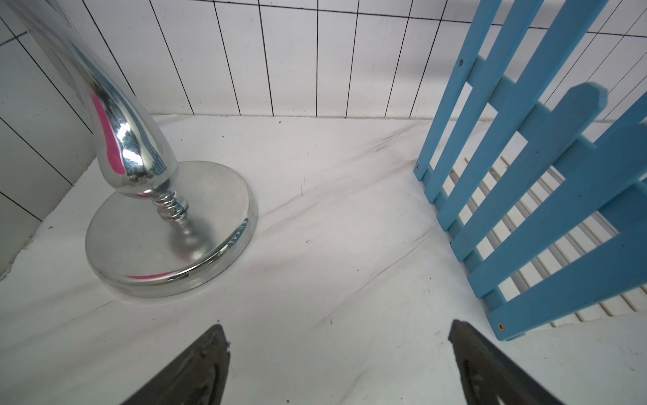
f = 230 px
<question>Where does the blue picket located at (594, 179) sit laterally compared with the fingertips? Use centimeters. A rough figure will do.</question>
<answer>14 to the right</answer>
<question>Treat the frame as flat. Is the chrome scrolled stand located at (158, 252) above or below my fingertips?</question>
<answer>above</answer>
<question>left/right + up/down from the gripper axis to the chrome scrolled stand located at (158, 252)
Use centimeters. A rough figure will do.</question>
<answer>15 to the left, 4 down</answer>
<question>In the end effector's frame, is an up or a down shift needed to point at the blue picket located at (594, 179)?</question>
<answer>up</answer>
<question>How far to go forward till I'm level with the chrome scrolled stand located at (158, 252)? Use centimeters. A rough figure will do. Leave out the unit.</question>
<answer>9</answer>
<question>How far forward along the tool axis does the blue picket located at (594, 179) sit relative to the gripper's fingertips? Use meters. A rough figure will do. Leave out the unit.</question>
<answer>0.05</answer>
